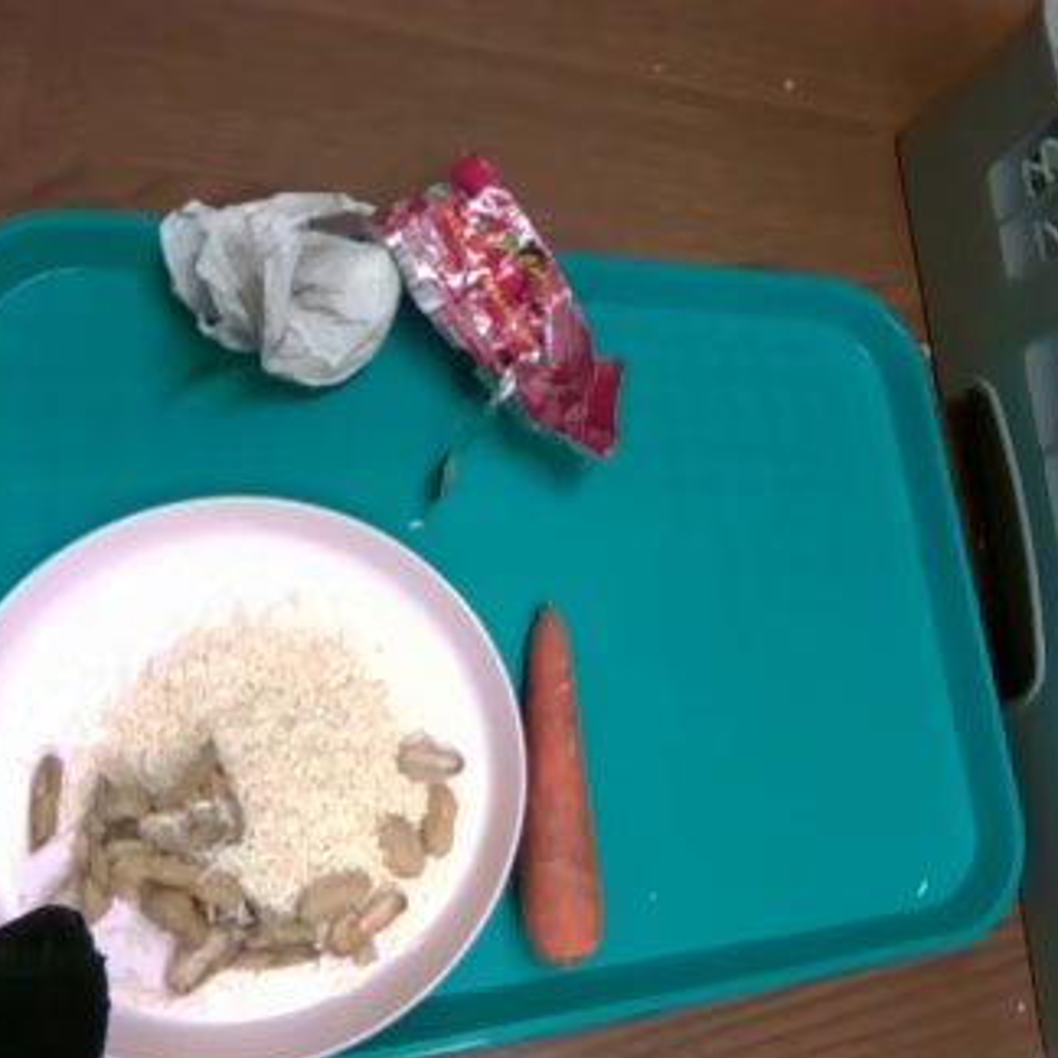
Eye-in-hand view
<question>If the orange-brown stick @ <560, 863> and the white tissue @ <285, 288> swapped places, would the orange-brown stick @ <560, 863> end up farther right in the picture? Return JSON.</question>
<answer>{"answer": "no"}</answer>
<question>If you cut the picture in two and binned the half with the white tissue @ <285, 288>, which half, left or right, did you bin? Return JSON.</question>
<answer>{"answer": "left"}</answer>
